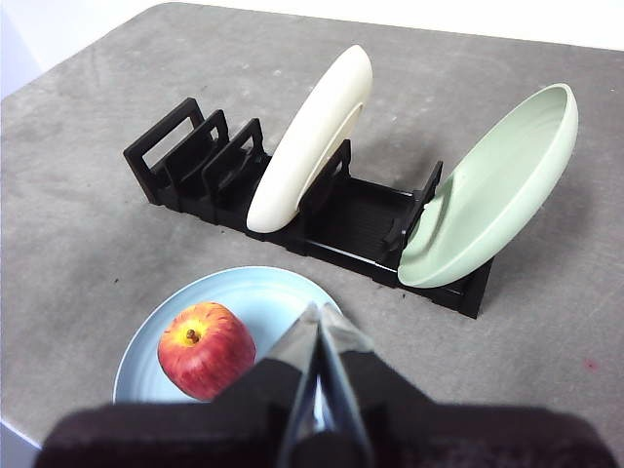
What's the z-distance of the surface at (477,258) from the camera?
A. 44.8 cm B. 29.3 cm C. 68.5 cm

B.

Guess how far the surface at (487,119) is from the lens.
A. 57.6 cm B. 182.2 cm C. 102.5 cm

A.

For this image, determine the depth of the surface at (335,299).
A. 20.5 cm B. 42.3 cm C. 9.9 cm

B.

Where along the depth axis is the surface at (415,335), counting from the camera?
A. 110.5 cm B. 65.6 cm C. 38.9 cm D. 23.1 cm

C.

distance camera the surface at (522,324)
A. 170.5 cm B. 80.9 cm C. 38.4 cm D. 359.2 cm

C.

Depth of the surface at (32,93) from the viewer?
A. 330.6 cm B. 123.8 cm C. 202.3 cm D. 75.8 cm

D.

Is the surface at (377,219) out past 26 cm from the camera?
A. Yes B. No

A.

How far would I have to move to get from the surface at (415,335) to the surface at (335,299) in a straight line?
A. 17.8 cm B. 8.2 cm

B.

